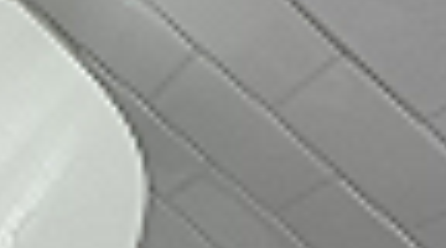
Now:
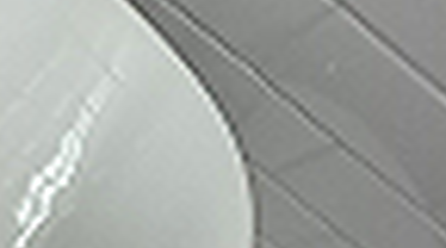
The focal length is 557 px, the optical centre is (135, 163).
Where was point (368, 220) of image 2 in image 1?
[238, 231]
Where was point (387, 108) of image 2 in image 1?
[238, 129]
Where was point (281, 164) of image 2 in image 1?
[172, 187]
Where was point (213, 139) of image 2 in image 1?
[117, 134]
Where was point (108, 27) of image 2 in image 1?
[46, 56]
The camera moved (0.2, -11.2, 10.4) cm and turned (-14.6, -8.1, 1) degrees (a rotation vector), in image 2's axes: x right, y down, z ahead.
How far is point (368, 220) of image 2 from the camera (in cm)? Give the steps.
Match in image 1: (238, 231)
Lens distortion: small
Corrected for the turn = (238, 231) rotated by (14.6, 8.1, -1) degrees = (323, 85)
Shift in y = 85 - 220 = -135 px
Pixels from centre = 85 - 163 = -78 px
Depth = (focal length * move down - pixels from centre * move ahead) / shift = (557 * (-11.2) - (-78) * 10.4) / (-135) = (-6238.4 - (-811.2)) / (-135) = -5427.2 / (-135) = 40.2 cm
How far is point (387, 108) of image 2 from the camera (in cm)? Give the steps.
Match in image 1: (238, 129)
Lens distortion: small
Corrected for the turn = (238, 129) rotated by (14.6, 8.1, -1) degrees = (328, -26)
Shift in y = -26 - 108 = -134 px
Pixels from centre = -26 - 163 = -189 px
Depth = (focal length * move down - pixels from centre * move ahead) / shift = (557 * (-11.2) - (-189) * 10.4) / (-134) = (-6238.4 - (-1965.6)) / (-134) = -4272.8 / (-134) = 31.9 cm
